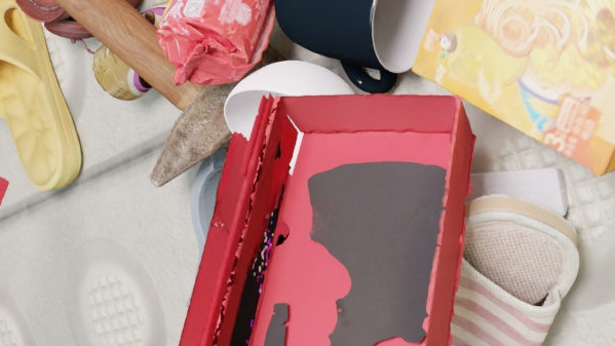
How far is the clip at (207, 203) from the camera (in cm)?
84.9
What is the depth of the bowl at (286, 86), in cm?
72.4
